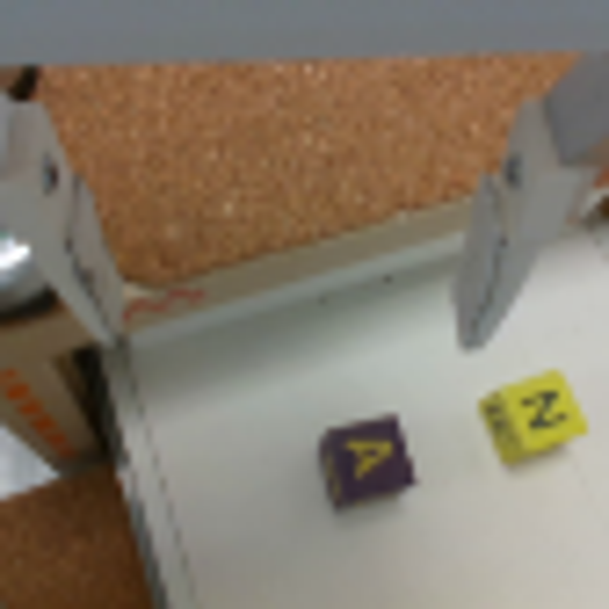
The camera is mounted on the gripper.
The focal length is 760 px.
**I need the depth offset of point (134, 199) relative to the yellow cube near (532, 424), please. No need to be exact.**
-0.07 m.

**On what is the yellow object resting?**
On the white surface.

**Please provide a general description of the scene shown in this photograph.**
The two grey fingers of a gripper extend into view above a white surface with a raised edge, on which two lettered cubes rest. Beyond the edge lies a speckled brown surface resembling cork. At the left, there are a shiny metallic object and a brown item with orange markings.

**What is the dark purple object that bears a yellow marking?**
It is a small cube with the letter A on it.

